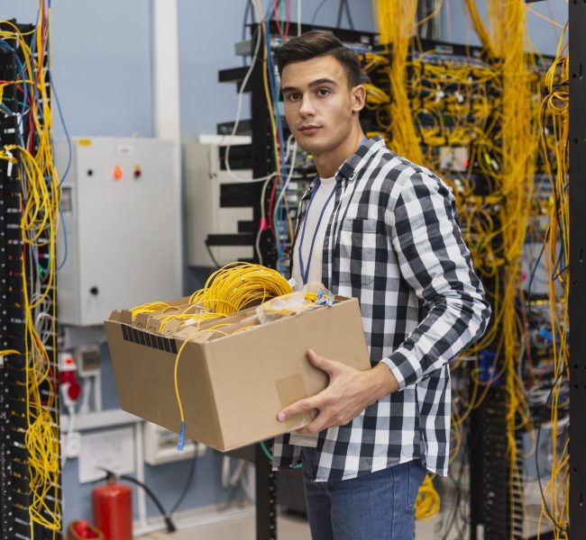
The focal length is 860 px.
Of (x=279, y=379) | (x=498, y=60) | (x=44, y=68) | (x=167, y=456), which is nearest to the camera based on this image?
(x=279, y=379)

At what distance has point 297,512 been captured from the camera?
171 inches

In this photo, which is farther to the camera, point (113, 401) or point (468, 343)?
point (113, 401)

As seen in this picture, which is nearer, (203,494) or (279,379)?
(279,379)

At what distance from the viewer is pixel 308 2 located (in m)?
4.62

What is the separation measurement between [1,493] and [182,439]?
1501 millimetres

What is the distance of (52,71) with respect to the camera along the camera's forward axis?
151 inches

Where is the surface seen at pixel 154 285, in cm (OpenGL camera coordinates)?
(-64, -7, -399)

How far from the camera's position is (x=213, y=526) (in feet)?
14.0

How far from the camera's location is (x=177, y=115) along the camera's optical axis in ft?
13.8

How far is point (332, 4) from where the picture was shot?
4766 mm

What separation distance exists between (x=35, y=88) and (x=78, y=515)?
212 cm

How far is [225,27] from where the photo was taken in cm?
440

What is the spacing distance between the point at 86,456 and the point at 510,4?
2705 millimetres

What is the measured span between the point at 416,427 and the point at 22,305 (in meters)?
1.54

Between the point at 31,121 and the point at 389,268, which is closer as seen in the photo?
the point at 389,268

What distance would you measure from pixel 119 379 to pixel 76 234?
6.69 ft

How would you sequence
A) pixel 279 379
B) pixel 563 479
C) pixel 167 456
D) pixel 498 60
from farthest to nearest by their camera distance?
pixel 167 456
pixel 498 60
pixel 563 479
pixel 279 379

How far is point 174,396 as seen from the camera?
1.60 metres

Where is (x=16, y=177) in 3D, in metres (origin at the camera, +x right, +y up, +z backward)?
(-0.88, 0.29, -2.74)

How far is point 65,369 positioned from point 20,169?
135 centimetres

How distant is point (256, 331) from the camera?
1.50 meters

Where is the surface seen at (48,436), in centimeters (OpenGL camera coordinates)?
(-80, -54, -280)
